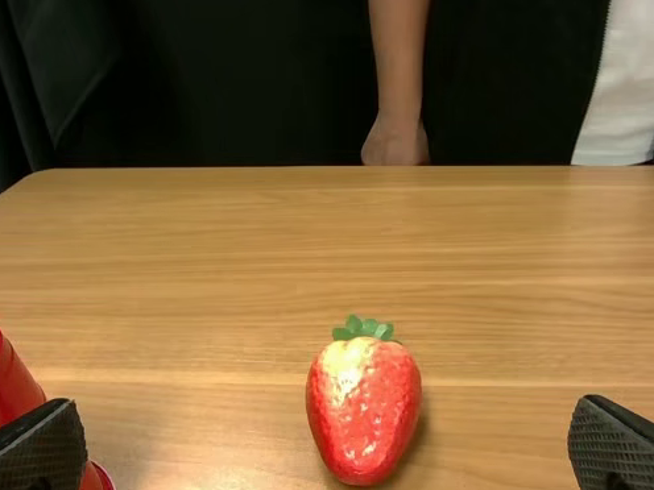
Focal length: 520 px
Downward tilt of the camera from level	30 deg
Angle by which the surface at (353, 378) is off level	21 deg
